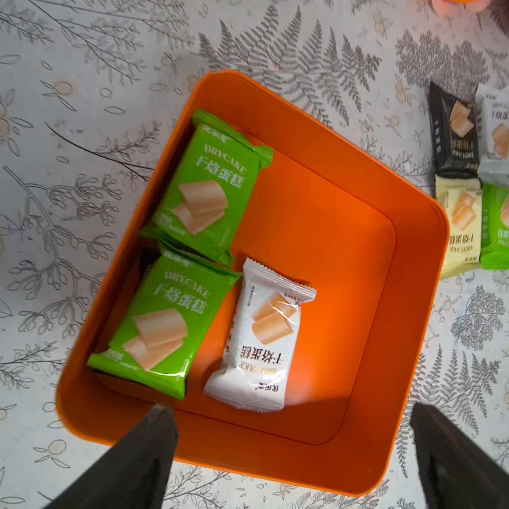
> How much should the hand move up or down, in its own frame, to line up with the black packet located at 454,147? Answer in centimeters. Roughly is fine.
up by 5 cm
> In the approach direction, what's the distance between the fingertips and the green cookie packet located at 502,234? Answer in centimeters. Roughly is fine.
20 cm
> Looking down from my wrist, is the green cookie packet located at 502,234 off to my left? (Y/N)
N
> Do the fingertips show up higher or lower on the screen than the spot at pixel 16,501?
higher
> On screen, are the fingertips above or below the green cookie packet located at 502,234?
below
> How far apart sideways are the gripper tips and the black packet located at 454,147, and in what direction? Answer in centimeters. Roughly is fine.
right by 15 cm
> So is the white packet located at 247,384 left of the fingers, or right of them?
left
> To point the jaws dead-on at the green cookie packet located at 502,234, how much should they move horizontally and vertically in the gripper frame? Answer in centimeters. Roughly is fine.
right by 21 cm / down by 2 cm
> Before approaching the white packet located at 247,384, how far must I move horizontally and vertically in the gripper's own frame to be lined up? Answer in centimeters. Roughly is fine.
left by 3 cm / down by 7 cm
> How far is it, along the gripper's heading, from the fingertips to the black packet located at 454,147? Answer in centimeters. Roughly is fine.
21 cm
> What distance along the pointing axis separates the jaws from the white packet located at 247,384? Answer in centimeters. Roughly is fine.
7 cm
